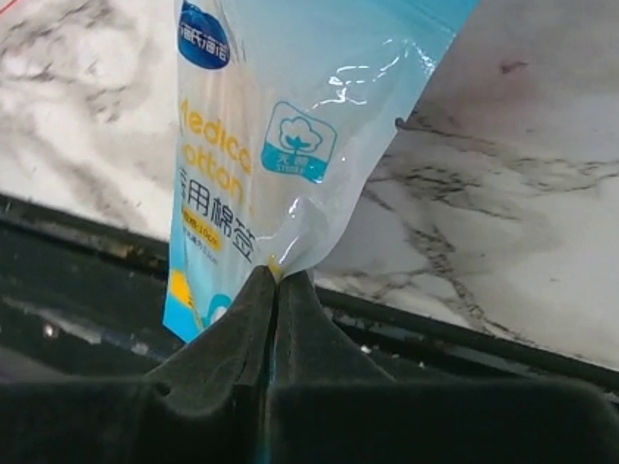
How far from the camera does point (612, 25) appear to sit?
0.485 feet

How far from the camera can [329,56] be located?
0.388 feet

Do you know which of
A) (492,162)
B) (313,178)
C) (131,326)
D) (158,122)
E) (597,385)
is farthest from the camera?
(131,326)

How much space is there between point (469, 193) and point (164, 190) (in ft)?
0.463

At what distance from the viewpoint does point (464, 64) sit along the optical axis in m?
0.171

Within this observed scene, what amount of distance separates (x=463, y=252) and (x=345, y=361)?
136 mm

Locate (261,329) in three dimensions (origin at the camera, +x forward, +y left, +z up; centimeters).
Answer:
(9.9, 0.8, -1.6)

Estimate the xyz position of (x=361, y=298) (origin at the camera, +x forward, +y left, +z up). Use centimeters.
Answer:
(24.7, -2.2, -2.8)

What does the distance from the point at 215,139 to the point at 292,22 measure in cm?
4.1

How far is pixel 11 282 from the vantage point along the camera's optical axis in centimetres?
39.1

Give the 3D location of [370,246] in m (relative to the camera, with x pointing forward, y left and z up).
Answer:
(0.229, -0.024, -0.006)

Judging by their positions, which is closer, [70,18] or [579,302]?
[579,302]

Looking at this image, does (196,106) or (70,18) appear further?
(70,18)

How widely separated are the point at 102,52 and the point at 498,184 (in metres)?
0.167

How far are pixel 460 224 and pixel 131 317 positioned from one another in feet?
0.722

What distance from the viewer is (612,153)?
16.7cm

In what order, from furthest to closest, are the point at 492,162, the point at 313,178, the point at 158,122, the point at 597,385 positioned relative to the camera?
the point at 158,122 > the point at 597,385 > the point at 492,162 > the point at 313,178

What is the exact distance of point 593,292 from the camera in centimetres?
19.5

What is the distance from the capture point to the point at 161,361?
351 mm

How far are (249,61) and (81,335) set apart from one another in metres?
0.306

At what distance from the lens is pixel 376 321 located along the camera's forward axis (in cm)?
25.4

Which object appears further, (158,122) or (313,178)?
(158,122)

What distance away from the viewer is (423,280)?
22.6 centimetres
